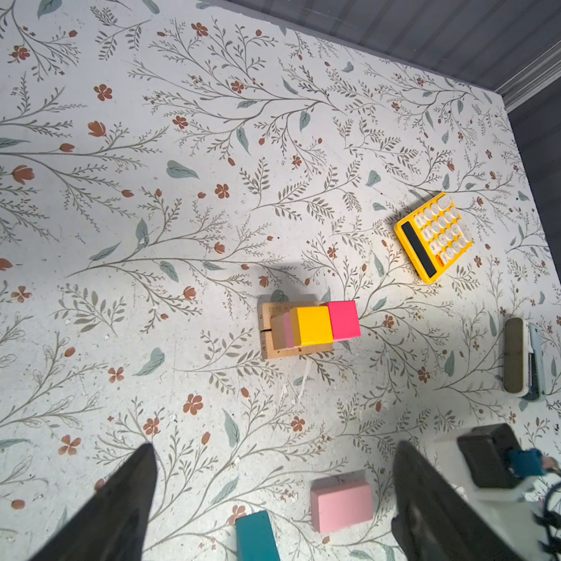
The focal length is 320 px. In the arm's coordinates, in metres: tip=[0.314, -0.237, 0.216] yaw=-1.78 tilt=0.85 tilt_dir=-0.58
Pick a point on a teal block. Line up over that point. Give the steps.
Teal block: pixel (260, 532)
Spot straight below the gripper: (180, 414)
Offset right in the image ~ 0.071 m
Offset up in the image ~ -0.089 m
Image right, in the arm's axes = (cos(yaw), sin(yaw)) = (cos(-1.78), sin(-1.78)) = (-0.208, -0.978)
Image up, in the arm's axes = (-sin(yaw), cos(yaw)) = (0.978, -0.208)
Move = offset right * image right + offset up * image up = 0.071 * (-0.208, -0.978) + (-0.089) * (0.978, -0.208) = (-0.102, -0.051) m
Target = tip + move = (0.314, -0.237) + (-0.102, -0.051) = (0.212, -0.288) m
Distance to move = sqrt((-0.102)**2 + (-0.051)**2) = 0.114 m
Lined up to begin with (within 0.02 m)? 0.114 >= 0.02, so no
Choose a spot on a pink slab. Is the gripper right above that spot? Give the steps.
Pink slab: pixel (344, 503)
Spot straight below the gripper: (180, 414)
Offset right in the image ~ 0.154 m
Offset up in the image ~ -0.078 m
Image right, in the arm's axes = (cos(yaw), sin(yaw)) = (cos(-1.78), sin(-1.78)) = (-0.208, -0.978)
Image up, in the arm's axes = (-sin(yaw), cos(yaw)) = (0.978, -0.208)
Move = offset right * image right + offset up * image up = 0.154 * (-0.208, -0.978) + (-0.078) * (0.978, -0.208) = (-0.108, -0.134) m
Target = tip + move = (0.314, -0.237) + (-0.108, -0.134) = (0.206, -0.371) m
Distance to move = sqrt((-0.108)**2 + (-0.134)**2) = 0.172 m
Lined up (within 0.02 m)? 0.172 >= 0.02, so no
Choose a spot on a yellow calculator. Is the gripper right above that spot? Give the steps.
Yellow calculator: pixel (434, 234)
Spot straight below the gripper: (180, 414)
Offset right in the image ~ 0.319 m
Offset up in the image ~ 0.208 m
Image right, in the arm's axes = (cos(yaw), sin(yaw)) = (cos(-1.78), sin(-1.78)) = (-0.208, -0.978)
Image up, in the arm's axes = (-sin(yaw), cos(yaw)) = (0.978, -0.208)
Move = offset right * image right + offset up * image up = 0.319 * (-0.208, -0.978) + 0.208 * (0.978, -0.208) = (0.137, -0.355) m
Target = tip + move = (0.314, -0.237) + (0.137, -0.355) = (0.451, -0.592) m
Distance to move = sqrt(0.137**2 + (-0.355)**2) = 0.381 m
Lined up (within 0.02 m)? 0.381 >= 0.02, so no
